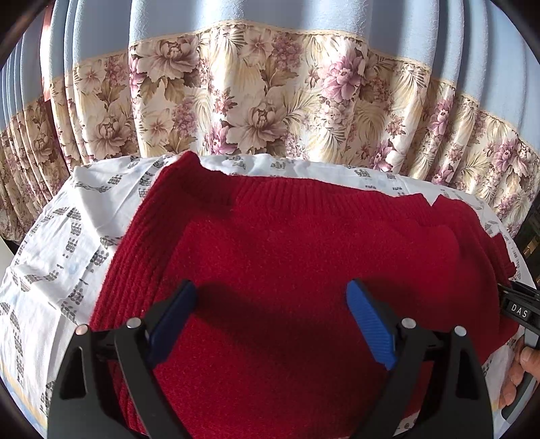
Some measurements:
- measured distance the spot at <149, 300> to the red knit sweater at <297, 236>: 4 in
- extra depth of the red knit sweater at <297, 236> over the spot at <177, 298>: 3 in
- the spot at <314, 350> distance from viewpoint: 4 in
